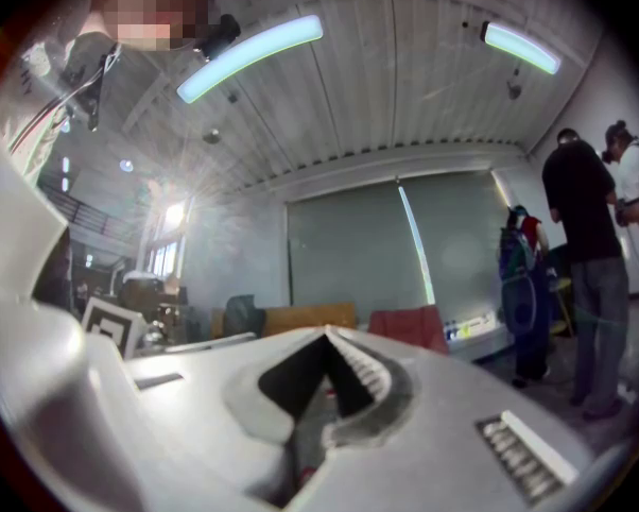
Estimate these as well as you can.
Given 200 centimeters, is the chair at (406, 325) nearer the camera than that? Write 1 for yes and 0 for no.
1
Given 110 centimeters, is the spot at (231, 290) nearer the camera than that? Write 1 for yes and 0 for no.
0
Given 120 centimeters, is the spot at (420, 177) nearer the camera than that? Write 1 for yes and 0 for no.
0
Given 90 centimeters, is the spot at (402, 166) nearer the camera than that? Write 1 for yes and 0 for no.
0
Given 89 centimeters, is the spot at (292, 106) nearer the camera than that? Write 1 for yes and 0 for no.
0
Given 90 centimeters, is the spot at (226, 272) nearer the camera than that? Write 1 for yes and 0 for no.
0
